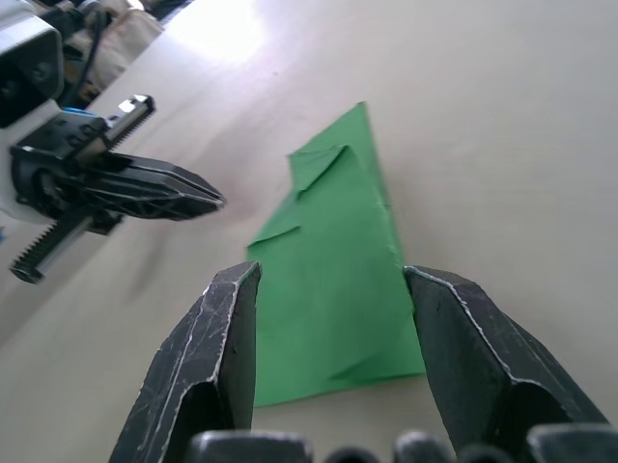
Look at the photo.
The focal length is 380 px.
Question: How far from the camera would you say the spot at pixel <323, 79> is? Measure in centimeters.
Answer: 24.0 centimeters

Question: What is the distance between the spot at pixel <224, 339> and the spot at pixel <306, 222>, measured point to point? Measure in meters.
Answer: 0.098 meters

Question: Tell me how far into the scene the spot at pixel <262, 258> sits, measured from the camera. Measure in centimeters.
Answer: 16.7 centimeters

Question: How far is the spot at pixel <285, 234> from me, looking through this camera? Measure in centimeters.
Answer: 16.6 centimeters

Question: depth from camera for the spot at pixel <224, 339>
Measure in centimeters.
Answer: 6.4 centimeters

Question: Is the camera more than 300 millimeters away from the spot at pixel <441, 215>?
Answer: nope

